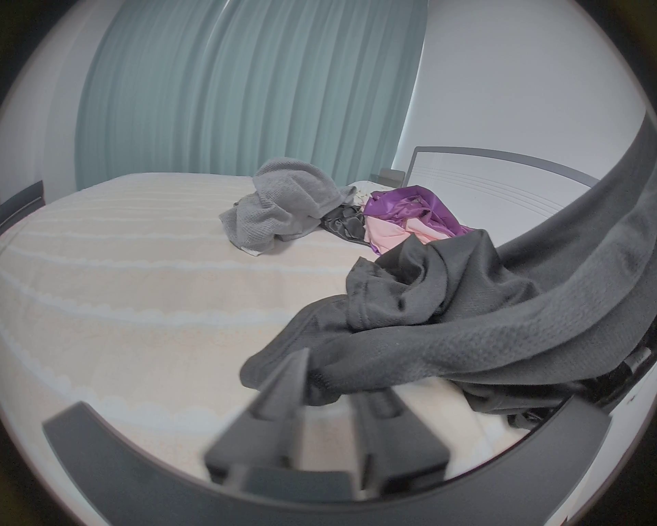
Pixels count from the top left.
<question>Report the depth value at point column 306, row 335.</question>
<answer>Roughly 115 mm.</answer>
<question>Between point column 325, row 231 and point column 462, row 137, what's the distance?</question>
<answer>They're about 1046 mm apart.</answer>
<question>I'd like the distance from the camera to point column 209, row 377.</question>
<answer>85 mm, roughly.</answer>
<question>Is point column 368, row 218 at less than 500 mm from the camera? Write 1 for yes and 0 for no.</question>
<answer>1</answer>
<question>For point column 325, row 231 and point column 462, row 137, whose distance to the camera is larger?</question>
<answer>Point column 462, row 137 is more distant.</answer>
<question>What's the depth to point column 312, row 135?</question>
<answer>Somewhere near 1175 mm.</answer>
